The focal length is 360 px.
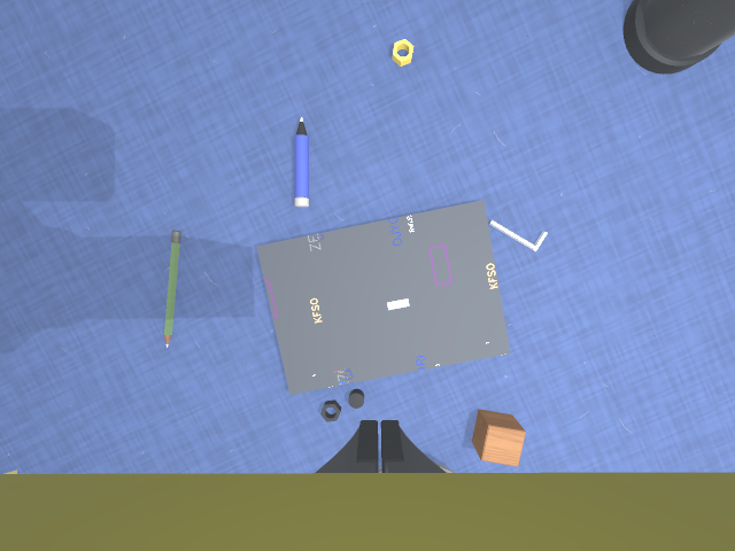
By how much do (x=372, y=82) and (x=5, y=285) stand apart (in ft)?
1.49

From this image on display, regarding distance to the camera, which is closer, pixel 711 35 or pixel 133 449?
pixel 711 35

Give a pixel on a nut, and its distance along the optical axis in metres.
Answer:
(329, 416), 0.398 metres

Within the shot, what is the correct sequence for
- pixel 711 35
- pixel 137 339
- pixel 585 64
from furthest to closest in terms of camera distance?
pixel 137 339 → pixel 585 64 → pixel 711 35

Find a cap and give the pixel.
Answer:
[356, 398]

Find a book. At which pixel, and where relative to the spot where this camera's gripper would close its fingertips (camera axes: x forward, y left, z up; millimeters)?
(385, 297), offset (266, -15, 25)

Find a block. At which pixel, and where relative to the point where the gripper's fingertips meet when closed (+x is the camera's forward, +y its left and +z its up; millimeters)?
(498, 437), offset (252, -128, -114)

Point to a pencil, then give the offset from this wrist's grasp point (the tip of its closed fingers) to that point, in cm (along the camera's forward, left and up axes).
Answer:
(171, 285), offset (27.6, 21.2, 3.8)

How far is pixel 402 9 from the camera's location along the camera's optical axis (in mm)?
366

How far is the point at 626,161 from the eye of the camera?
0.37 metres

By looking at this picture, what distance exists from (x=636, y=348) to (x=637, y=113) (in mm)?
245

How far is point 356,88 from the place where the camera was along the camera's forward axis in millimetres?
374

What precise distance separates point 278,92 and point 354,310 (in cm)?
23.9

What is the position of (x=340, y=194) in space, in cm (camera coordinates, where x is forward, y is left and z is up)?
(38.3, 2.8, 8.5)

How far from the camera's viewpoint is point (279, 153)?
14.99 inches

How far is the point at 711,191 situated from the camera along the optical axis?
1.230ft

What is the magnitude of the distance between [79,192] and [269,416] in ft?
1.04

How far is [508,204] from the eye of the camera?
380mm

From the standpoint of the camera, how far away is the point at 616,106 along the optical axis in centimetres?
37.0

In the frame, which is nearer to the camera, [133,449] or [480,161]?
[480,161]

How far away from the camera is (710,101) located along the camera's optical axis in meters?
0.37

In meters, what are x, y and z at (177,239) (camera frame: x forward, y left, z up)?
(0.383, 0.200, 0.038)

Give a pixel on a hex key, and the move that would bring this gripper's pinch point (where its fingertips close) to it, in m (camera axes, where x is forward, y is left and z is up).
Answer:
[518,237], offset (0.267, -0.153, 0.089)
